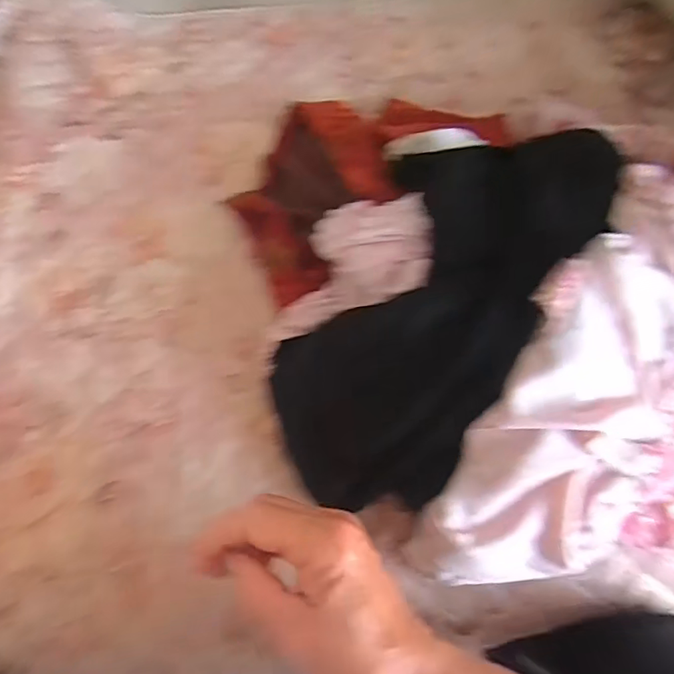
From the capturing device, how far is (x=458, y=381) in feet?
1.110

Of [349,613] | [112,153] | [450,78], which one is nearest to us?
[349,613]

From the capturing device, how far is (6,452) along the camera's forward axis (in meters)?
0.409

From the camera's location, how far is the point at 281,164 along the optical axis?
0.515m

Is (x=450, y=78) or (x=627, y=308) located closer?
(x=627, y=308)

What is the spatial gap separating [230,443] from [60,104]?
0.435 m

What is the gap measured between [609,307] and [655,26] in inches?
20.94

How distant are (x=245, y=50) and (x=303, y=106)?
12.6 cm

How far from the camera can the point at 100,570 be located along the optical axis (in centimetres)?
36.5

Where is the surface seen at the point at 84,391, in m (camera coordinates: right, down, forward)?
(-0.202, 0.044, 0.424)

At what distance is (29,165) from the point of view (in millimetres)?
522

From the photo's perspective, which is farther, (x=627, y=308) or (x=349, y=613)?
(x=627, y=308)

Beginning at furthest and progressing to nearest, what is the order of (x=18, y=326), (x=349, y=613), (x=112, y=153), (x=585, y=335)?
(x=112, y=153), (x=18, y=326), (x=585, y=335), (x=349, y=613)

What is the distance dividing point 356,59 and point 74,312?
40.3cm

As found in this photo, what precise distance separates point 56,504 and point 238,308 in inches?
7.86

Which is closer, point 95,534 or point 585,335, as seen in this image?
point 585,335

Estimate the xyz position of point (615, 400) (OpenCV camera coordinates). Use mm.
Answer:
(176, 40, 335)

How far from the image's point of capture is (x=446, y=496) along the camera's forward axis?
1.092 ft

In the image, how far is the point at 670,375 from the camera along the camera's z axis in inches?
14.19

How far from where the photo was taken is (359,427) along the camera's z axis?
36.3 cm

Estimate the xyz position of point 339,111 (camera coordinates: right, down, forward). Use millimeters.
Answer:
(2, -230, 541)

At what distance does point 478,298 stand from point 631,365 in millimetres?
107

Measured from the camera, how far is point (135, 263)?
1.568 ft
